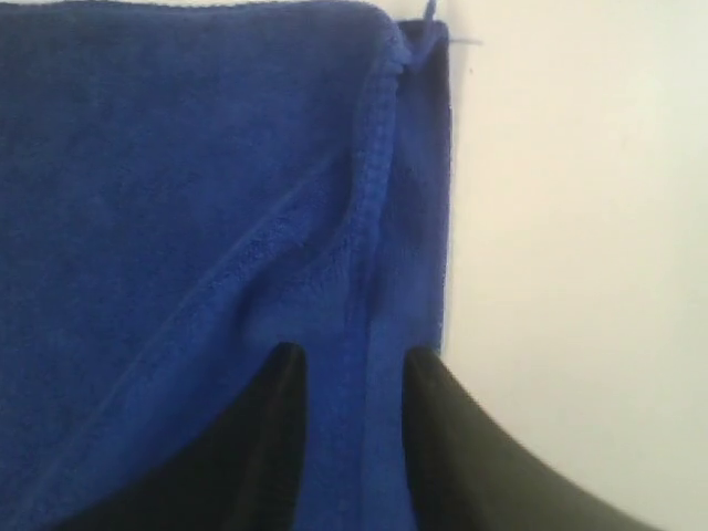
Find the depth of the spot at pixel (x=175, y=291). (in centimeters) Answer: 17.1 cm
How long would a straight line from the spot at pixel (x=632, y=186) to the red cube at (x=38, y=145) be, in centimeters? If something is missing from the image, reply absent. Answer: absent
